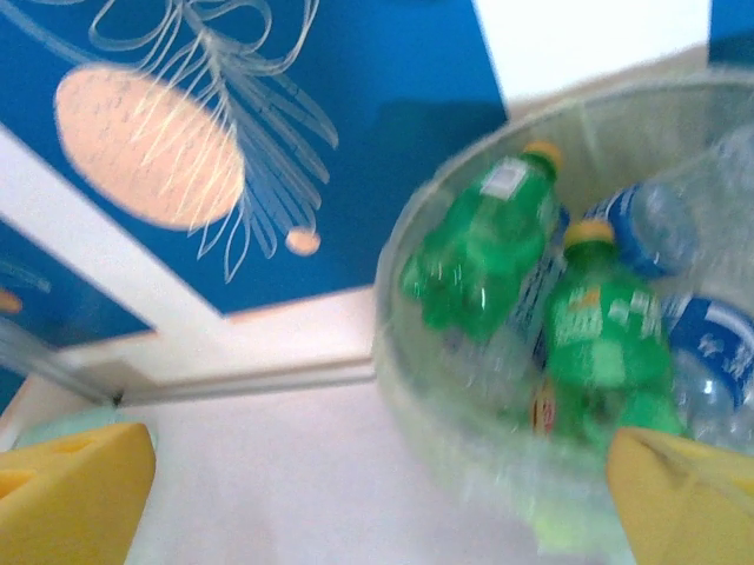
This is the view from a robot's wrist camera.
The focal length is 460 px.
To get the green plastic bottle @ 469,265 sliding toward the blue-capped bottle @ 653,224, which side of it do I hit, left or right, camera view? left
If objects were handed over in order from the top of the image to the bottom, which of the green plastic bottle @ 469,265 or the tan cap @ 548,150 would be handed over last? the green plastic bottle
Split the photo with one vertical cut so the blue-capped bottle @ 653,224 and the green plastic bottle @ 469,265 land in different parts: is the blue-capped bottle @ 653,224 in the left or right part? right
